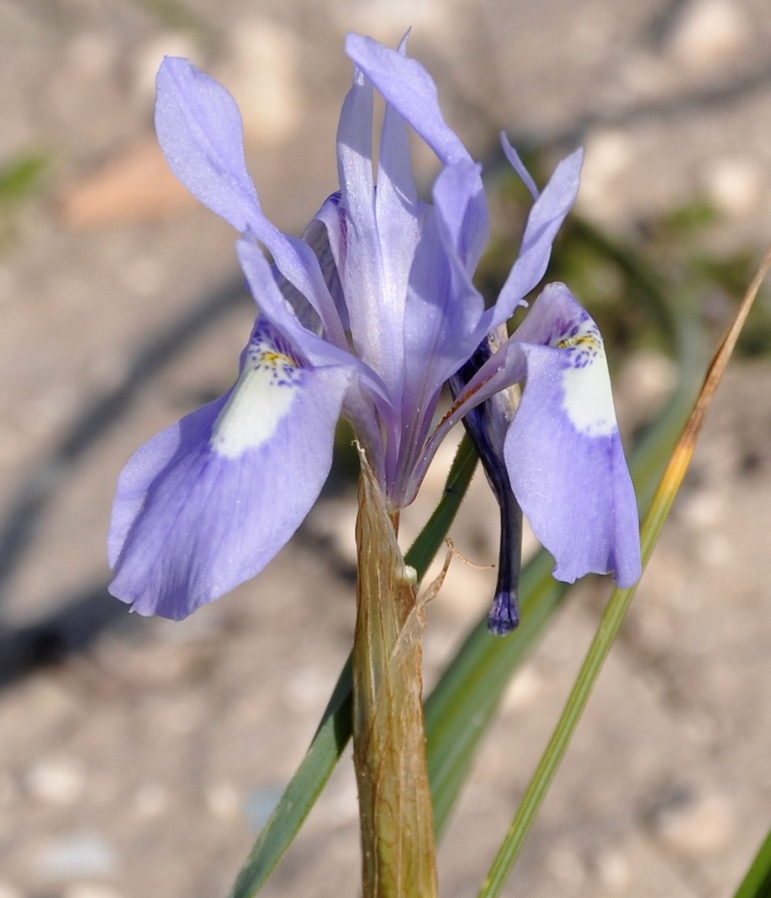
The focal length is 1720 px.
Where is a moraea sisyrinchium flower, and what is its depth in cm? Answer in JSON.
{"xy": [370, 354], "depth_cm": 12.3}
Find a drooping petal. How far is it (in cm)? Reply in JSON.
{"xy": [571, 445], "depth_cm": 11.1}
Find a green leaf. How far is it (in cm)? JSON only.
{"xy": [341, 706], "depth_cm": 12.2}
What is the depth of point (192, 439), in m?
0.114
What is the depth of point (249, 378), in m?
0.114
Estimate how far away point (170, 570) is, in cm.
10.9
